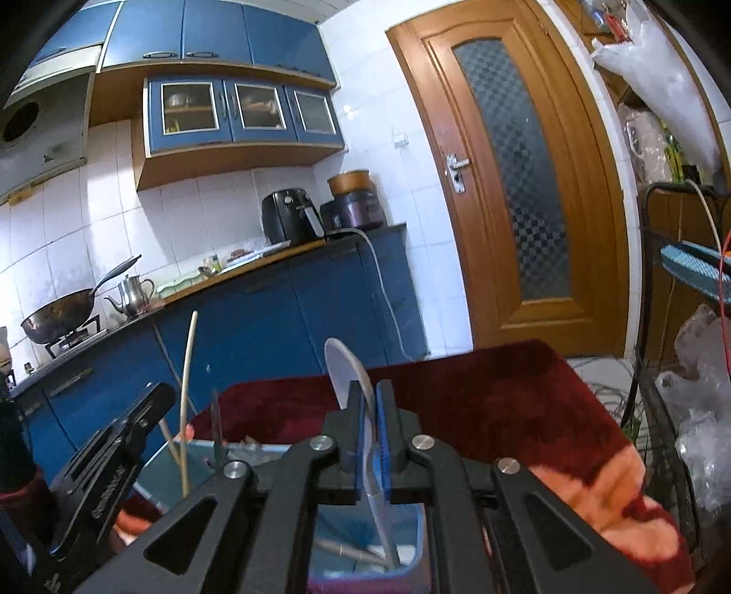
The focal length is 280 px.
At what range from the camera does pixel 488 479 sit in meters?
0.068

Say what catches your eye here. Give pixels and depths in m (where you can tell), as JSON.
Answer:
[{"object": "red cloth", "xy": [503, 393], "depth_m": 0.284}, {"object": "white plastic spoon", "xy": [341, 370]}]

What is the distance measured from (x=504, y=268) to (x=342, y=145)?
1.103 m

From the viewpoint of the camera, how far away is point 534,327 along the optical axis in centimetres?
116.1

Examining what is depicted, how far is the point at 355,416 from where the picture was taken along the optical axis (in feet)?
0.331

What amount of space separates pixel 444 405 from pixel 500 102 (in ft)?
4.165

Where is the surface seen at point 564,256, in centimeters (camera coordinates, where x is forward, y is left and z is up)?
(99.2, -87.3, 27.0)

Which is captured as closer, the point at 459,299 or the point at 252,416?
the point at 252,416

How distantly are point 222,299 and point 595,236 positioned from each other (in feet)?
4.698

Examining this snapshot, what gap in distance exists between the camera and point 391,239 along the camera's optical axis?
4.485 ft

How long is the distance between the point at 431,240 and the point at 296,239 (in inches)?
27.04

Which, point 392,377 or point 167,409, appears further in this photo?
point 392,377

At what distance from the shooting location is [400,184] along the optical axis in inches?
53.09

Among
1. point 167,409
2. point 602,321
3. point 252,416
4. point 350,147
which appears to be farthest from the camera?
point 350,147

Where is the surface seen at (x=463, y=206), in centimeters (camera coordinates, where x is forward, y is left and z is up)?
(112.9, -43.3, 49.5)

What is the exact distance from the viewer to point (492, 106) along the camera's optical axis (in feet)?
2.854

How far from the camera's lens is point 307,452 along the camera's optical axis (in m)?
0.077

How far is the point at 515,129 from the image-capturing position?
2.858ft
